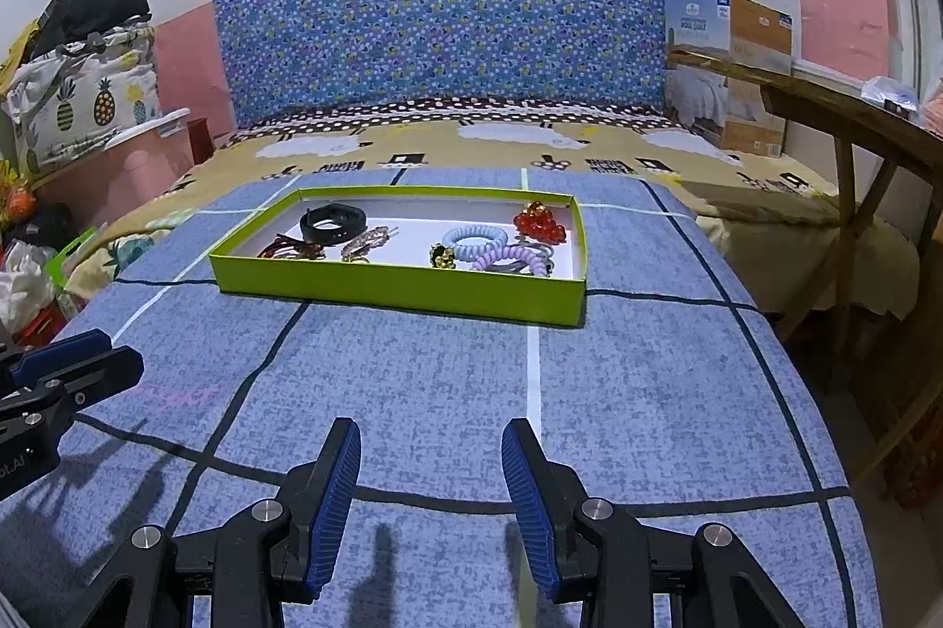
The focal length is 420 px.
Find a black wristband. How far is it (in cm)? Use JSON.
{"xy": [349, 220], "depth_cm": 38.2}
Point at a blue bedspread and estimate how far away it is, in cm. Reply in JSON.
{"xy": [681, 414], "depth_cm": 18.5}
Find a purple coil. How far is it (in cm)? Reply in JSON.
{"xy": [534, 260], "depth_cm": 27.6}
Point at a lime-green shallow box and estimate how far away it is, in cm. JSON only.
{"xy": [398, 279], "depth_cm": 26.1}
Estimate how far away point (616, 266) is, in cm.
30.3
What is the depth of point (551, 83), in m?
1.279
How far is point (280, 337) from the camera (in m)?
0.260
